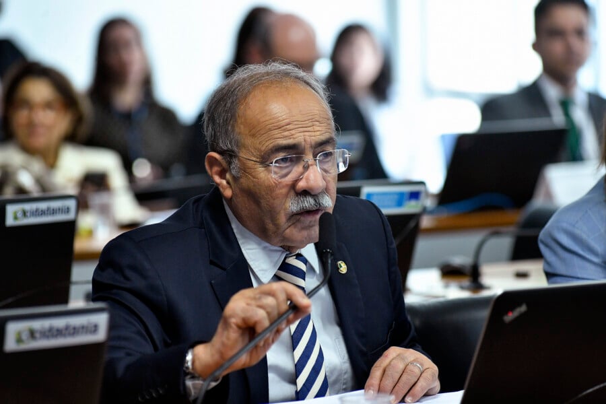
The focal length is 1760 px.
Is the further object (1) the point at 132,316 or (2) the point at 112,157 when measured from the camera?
(2) the point at 112,157

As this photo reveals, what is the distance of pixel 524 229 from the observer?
19.5 ft

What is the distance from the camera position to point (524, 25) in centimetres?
1555

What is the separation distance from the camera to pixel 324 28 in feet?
51.2

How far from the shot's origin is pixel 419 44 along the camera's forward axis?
16.3 meters

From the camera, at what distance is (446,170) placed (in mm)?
7474

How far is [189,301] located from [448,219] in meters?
4.43

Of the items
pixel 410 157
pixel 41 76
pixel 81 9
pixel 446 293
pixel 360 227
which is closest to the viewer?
pixel 360 227

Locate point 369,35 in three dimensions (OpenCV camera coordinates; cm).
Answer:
(46, -115, 1219)

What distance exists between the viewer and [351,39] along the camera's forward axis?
11.8 metres

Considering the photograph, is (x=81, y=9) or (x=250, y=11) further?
(x=81, y=9)

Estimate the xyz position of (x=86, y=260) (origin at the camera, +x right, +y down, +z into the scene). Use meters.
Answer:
(-0.80, 0.22, 6.49)

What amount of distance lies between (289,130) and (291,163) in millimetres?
67

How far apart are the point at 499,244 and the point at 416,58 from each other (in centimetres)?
908

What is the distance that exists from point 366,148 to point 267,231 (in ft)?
18.8

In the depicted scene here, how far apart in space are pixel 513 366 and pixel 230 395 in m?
0.83

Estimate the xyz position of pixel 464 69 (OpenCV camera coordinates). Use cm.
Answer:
(148, -121, 1617)

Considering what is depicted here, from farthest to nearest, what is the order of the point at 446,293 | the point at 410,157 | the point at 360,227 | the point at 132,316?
the point at 410,157 > the point at 446,293 > the point at 360,227 > the point at 132,316

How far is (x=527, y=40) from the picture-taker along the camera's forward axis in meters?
15.5

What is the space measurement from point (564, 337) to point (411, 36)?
14.0 m

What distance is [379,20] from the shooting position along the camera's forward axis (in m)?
16.1

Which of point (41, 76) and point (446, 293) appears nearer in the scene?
point (446, 293)

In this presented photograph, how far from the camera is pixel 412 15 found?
53.1 feet
